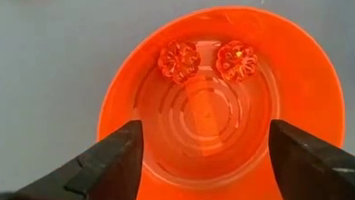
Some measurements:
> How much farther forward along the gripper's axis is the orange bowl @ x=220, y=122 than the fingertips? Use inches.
Around 2.6 inches.
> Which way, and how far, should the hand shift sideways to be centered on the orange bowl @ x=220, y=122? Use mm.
14 millimetres to the right.
